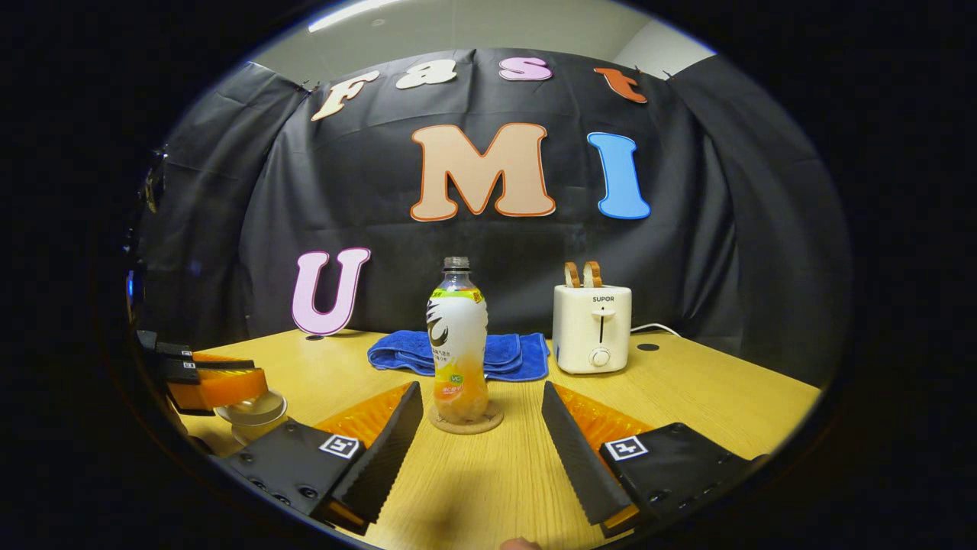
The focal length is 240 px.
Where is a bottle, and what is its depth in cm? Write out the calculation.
Location: (456, 304)
Edge pixels: (430, 340), (486, 340)
Span in pixels = 486 - 430 = 56 px
True span ≈ 5.7 cm
Depth = focal length × true span / span in pixels = 240 × 5.7 / 56 = 24.4 cm
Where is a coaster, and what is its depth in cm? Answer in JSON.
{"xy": [486, 422], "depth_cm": 24.9}
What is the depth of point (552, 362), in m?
0.458
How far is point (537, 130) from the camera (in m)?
0.561
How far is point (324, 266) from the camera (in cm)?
65.3
